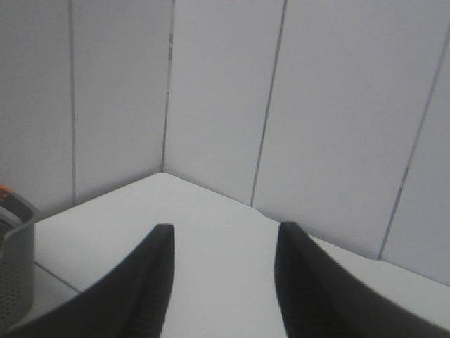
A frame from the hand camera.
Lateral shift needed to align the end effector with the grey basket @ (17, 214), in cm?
Left: 26.2 centimeters

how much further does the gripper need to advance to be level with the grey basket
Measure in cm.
Approx. 30.7 centimeters

